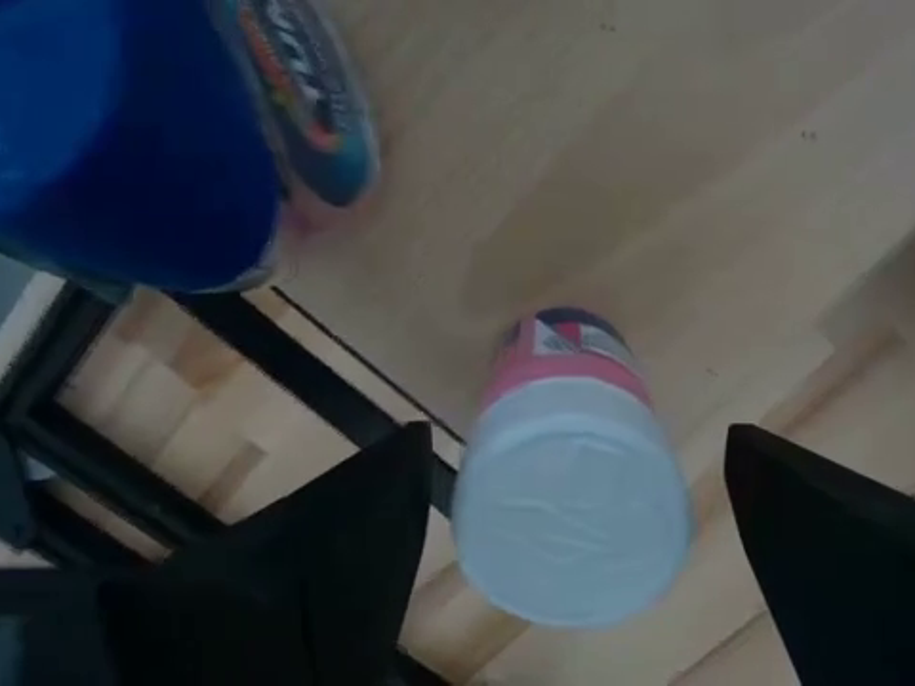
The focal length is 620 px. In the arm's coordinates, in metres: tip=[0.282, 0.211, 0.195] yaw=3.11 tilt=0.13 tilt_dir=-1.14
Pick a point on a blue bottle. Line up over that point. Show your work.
Blue bottle: at (100, 168)
Spot straight below the gripper: (590, 456)
Offset right in the image: about -0.057 m
Offset up in the image: about 0.048 m
Image right, in the arm's axes = (cos(yaw), sin(yaw)) = (cos(3.11), sin(3.11)) = (-1.000, 0.032)
Image up, in the arm's axes = (-sin(yaw), cos(yaw)) = (-0.032, -1.000)
Move = offset right * image right + offset up * image up = -0.057 * (-1.000, 0.032) + 0.048 * (-0.032, -1.000) = (0.055, -0.050) m
Goal = tip + move = (0.282, 0.211) + (0.055, -0.050) = (0.337, 0.161) m
Distance to move = sqrt(0.055^2 + (-0.050)^2) = 0.074 m
Already lined up (within 0.02 m)? 0.074 >= 0.02, so no
